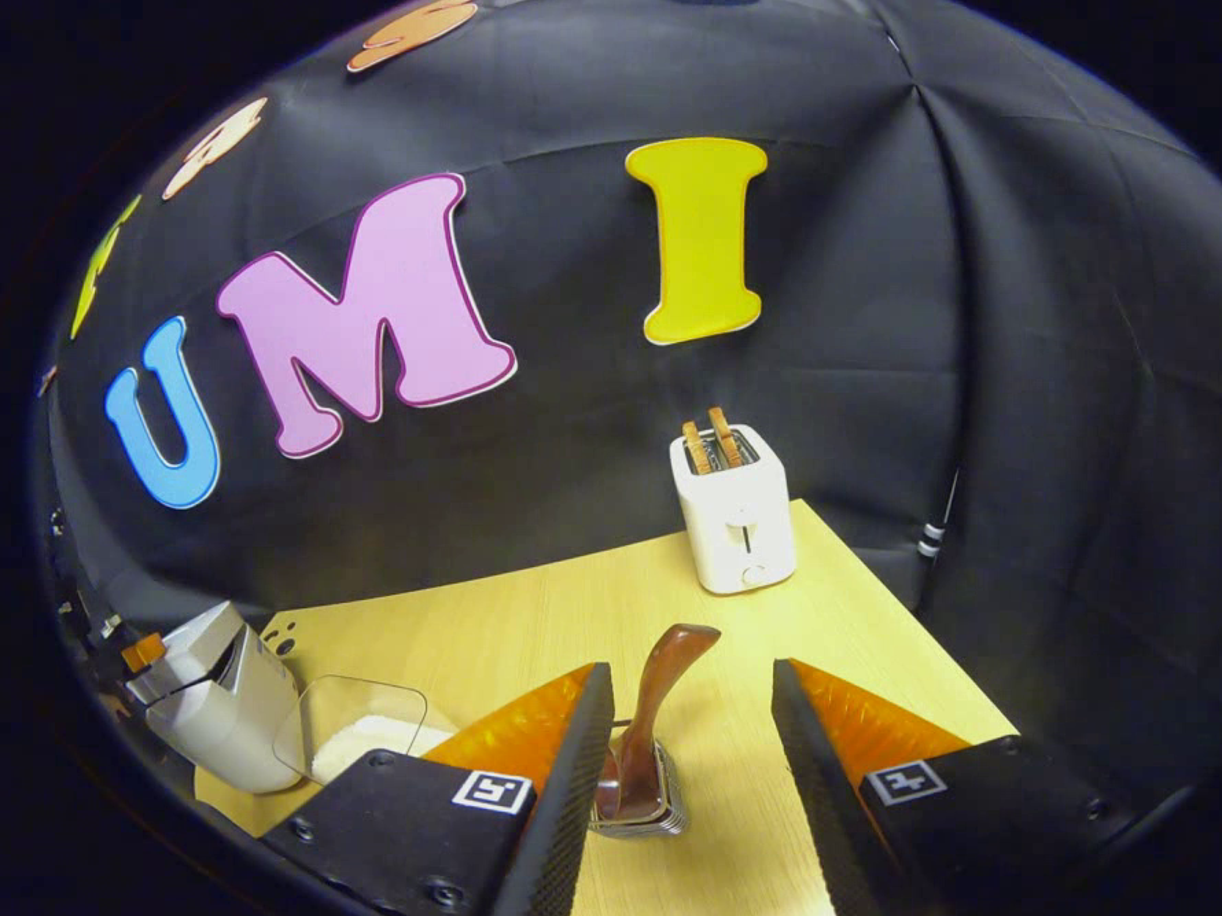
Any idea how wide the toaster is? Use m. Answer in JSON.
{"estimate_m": 0.114}
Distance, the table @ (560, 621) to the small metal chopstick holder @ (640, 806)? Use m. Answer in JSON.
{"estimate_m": 0.349}
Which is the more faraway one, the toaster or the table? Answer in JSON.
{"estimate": "table"}
